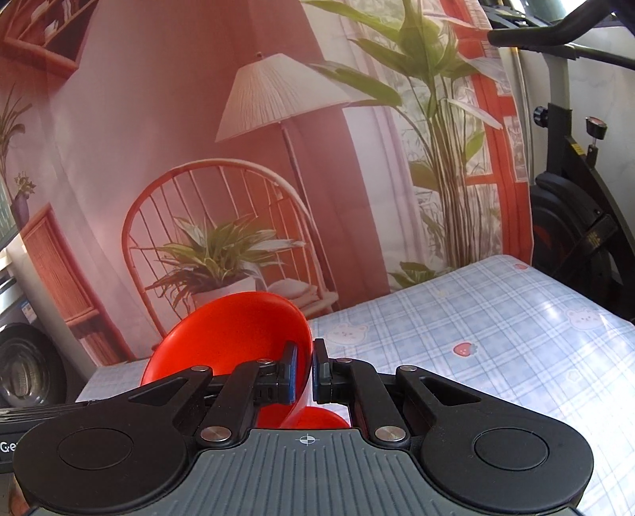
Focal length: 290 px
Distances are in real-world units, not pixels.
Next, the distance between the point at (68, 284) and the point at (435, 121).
89.6 cm
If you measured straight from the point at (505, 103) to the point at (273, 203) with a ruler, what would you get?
53.2 cm
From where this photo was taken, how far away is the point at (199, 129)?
45.4 cm
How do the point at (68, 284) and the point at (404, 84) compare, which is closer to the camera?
The point at (404, 84)
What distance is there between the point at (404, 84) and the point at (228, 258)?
47.1 cm
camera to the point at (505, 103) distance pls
42.9 cm
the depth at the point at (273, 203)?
52.4 cm
